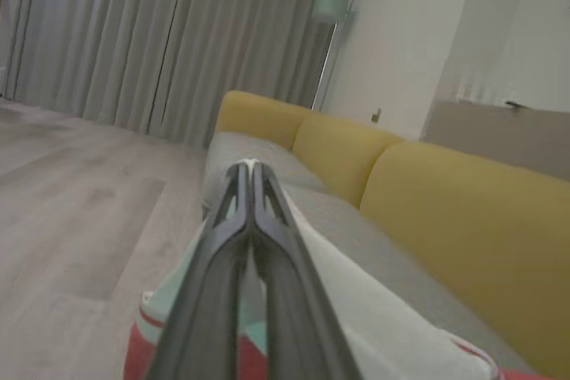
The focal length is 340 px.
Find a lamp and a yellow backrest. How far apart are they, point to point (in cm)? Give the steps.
Lamp: at (333, 6), depth ≈ 284.7 cm
Yellow backrest: at (567, 261), depth ≈ 63.6 cm
Offset in the image plane ≈ 139.7 cm
Depth offset = 284.7 - 63.6 = 221.1 cm
Distance = sqrt(offset in the image plane^2 + depth offset^2) = sqrt(139.7^2 + 221.1^2) = 261.5 cm
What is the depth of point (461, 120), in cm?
145.0
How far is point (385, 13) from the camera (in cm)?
238.9
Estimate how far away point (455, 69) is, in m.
1.625
